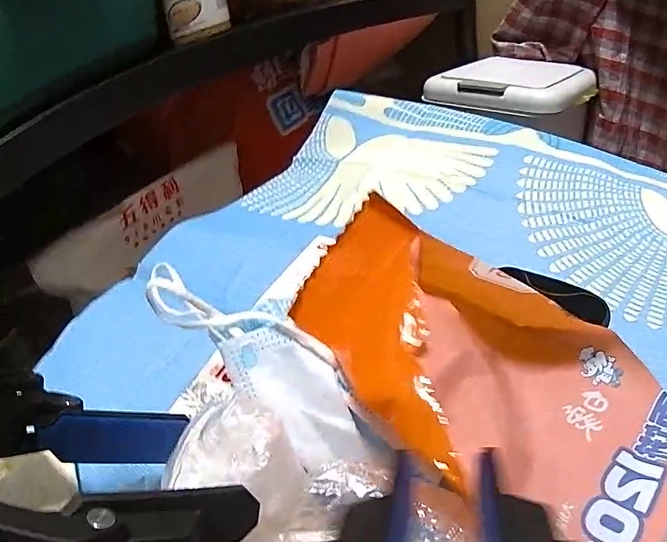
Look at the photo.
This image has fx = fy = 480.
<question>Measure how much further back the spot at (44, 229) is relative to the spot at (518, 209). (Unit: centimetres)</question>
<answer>8.3</answer>
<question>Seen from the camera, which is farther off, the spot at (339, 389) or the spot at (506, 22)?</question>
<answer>spot at (506, 22)</answer>
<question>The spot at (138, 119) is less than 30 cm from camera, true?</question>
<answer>No</answer>
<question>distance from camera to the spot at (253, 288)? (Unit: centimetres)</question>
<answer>30.3</answer>
